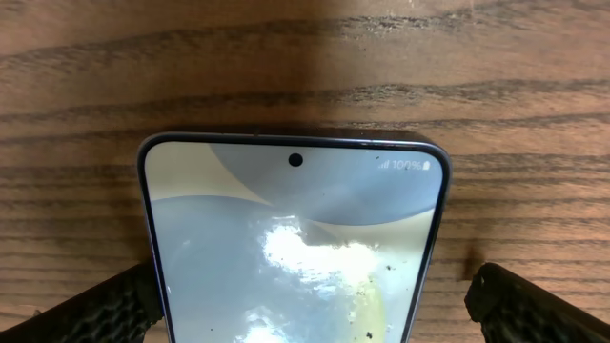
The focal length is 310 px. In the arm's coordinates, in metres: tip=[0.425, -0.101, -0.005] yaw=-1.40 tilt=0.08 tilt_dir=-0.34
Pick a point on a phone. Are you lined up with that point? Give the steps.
Phone: at (293, 219)
Going straight down, the gripper lands at: (302, 281)
Gap right in the image ≈ -0.003 m
Gap up in the image ≈ 0.024 m
Image right, in the arm's axes = (cos(yaw), sin(yaw)) = (cos(-1.40), sin(-1.40)) = (0.170, -0.985)
Image up, in the arm's axes = (-sin(yaw), cos(yaw)) = (0.985, 0.170)
Move = gap right × image right + gap up × image up = -0.003 × (0.170, -0.985) + 0.024 × (0.985, 0.170) = (0.023, 0.007) m
Target = tip + move = (0.425, -0.101) + (0.023, 0.007) = (0.448, -0.094) m
Length of the move = √(0.023² + 0.007²) = 0.024 m
Lined up (within 0.02 m)? 0.024 ≥ 0.02, so no
